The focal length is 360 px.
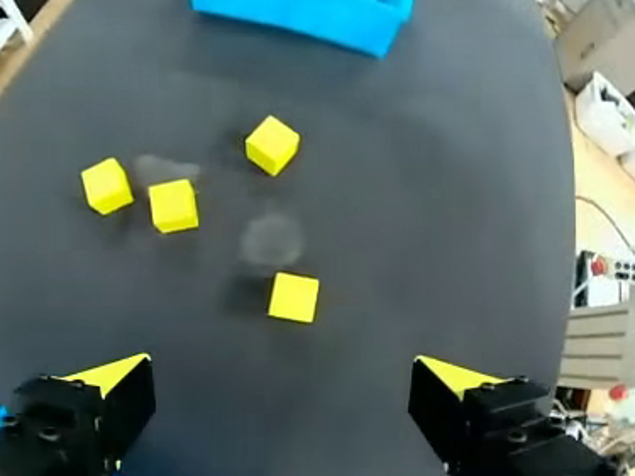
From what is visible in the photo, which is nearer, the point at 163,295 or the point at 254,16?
the point at 163,295

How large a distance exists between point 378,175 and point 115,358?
0.268m

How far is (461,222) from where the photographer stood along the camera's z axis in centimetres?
31.6

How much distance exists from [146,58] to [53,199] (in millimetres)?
170

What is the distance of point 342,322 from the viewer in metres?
0.275

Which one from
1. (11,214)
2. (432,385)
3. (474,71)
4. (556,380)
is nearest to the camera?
(432,385)

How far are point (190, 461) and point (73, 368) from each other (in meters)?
0.120

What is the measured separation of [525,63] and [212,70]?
0.427 m

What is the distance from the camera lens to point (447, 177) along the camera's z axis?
0.326 meters

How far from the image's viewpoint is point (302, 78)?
1.060ft

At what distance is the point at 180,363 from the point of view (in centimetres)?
24.4

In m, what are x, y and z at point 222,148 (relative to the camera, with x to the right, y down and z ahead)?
(-0.080, -0.077, 0.291)

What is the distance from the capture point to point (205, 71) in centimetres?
30.7

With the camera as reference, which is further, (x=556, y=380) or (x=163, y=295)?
(x=556, y=380)

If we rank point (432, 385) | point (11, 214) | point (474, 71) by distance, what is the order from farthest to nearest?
point (474, 71)
point (11, 214)
point (432, 385)

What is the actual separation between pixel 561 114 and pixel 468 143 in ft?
0.691

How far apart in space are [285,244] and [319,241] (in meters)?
0.027

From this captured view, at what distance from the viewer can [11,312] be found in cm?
21.9

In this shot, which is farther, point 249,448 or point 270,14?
point 270,14

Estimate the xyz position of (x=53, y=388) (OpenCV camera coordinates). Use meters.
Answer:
(-0.066, 0.039, 0.066)

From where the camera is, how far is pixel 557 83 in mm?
415

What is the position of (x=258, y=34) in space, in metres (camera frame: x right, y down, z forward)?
(-0.058, -0.215, 0.330)

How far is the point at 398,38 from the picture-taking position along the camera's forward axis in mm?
364
